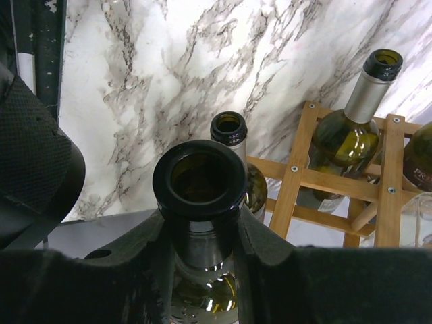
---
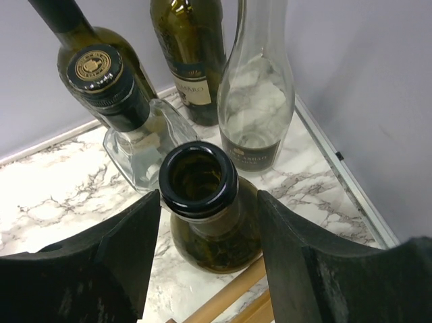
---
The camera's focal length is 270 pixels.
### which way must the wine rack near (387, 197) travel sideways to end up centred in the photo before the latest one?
left

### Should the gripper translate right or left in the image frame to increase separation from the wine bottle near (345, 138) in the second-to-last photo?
left

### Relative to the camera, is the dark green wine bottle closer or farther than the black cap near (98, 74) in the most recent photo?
farther

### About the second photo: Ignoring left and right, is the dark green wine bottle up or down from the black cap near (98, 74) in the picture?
up

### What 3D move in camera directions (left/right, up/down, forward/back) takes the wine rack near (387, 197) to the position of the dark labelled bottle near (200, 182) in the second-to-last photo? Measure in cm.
left: 19.1, up: 2.8, back: 16.7

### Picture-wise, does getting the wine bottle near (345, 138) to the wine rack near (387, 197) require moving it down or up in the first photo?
down

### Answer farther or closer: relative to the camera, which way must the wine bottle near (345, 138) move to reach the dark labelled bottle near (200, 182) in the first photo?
closer

